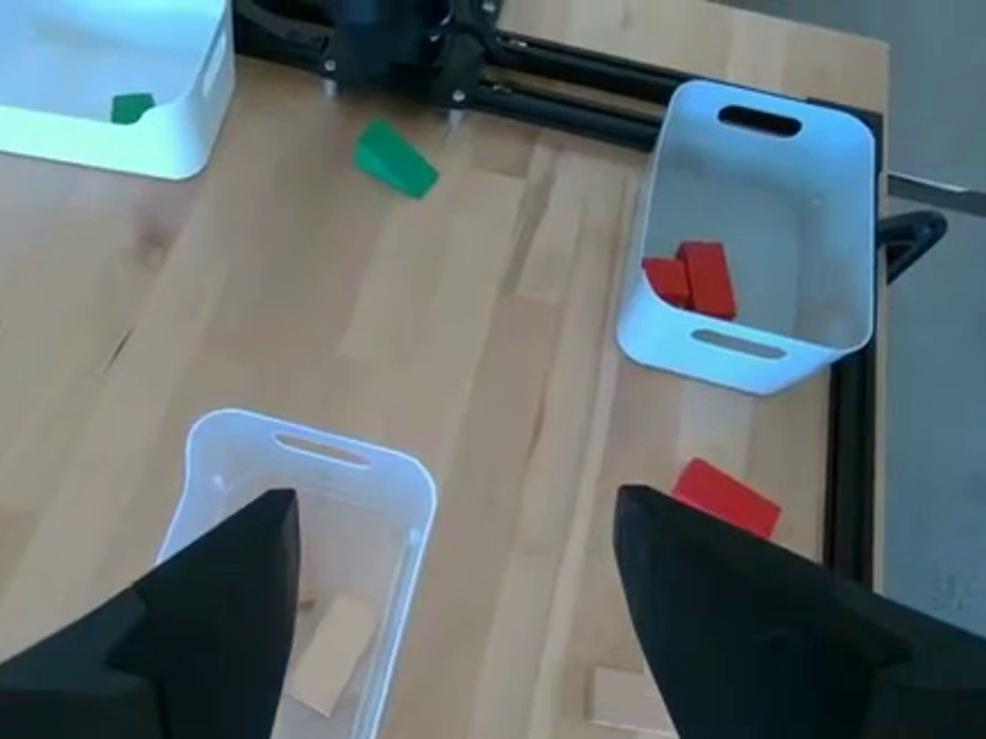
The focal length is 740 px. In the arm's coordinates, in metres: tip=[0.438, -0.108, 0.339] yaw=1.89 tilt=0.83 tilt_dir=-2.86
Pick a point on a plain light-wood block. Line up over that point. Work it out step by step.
Plain light-wood block: pixel (323, 672)
Going straight down, the gripper lands at: (378, 713)
Error right in the image ~ -0.032 m
Error up in the image ~ 0.021 m
Image right, in the arm's axes = (cos(yaw), sin(yaw)) = (cos(1.89), sin(1.89)) = (-0.314, 0.949)
Image up, in the arm's axes = (-sin(yaw), cos(yaw)) = (-0.949, -0.314)
Move = error right * image right + error up * image up = -0.032 * (-0.314, 0.949) + 0.021 * (-0.949, -0.314) = (-0.010, -0.037) m
Goal = tip + move = (0.438, -0.108) + (-0.010, -0.037) = (0.428, -0.145) m
Distance to move = sqrt((-0.010)**2 + (-0.037)**2) = 0.038 m
Lined up already (within 0.02 m)? 0.038 >= 0.02, so no
